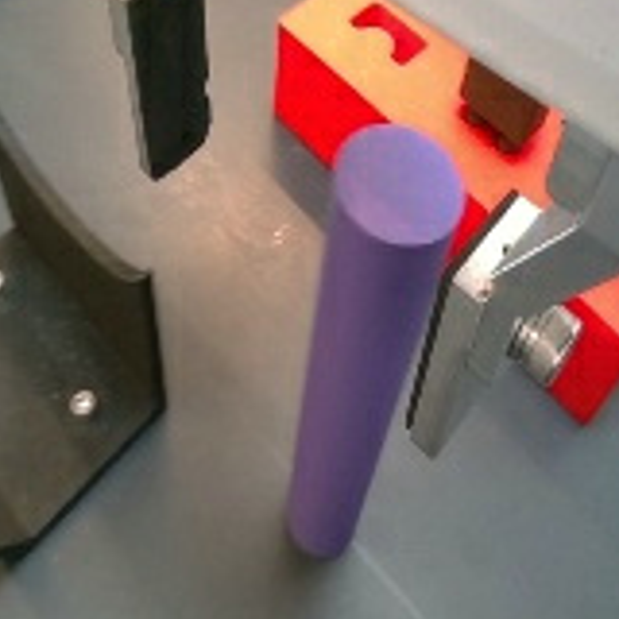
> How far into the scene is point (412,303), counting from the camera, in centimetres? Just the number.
15.7
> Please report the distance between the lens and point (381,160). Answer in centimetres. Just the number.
15.6
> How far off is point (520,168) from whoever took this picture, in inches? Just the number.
12.4
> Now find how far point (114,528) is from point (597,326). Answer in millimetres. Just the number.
225
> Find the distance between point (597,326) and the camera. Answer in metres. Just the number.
0.280
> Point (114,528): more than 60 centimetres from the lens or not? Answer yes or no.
no
